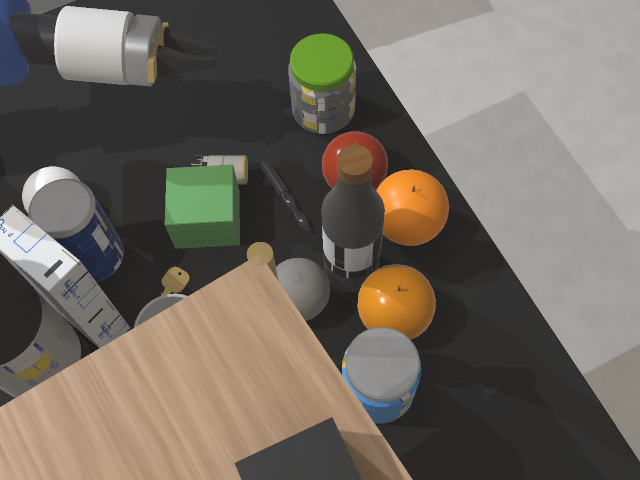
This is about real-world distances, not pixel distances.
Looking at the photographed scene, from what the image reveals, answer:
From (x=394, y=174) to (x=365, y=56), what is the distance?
0.22 metres

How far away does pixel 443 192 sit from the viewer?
0.84 meters

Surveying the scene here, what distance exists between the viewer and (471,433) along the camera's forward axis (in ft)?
2.62

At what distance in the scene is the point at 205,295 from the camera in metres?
0.54

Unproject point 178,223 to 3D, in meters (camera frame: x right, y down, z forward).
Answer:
(-0.149, -0.017, 0.834)

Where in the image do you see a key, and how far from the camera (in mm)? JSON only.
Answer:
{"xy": [174, 280], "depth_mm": 872}

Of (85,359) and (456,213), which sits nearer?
(85,359)

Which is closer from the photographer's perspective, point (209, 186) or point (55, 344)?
point (55, 344)

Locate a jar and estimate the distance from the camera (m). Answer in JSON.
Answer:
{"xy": [382, 372], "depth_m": 0.725}

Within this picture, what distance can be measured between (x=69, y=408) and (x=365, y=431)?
18.8cm

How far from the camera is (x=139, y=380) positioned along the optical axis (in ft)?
1.68

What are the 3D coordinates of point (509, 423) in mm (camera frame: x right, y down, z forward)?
(191, 185, 801)

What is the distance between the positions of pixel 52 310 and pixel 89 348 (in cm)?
11.9

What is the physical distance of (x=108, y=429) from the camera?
19.64 inches

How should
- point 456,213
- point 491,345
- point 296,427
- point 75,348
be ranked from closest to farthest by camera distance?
point 296,427, point 75,348, point 491,345, point 456,213

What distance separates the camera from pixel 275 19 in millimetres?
1025

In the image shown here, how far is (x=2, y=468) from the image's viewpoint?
19.30 inches

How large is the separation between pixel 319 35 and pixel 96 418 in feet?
1.75

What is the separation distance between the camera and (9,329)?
2.112 feet
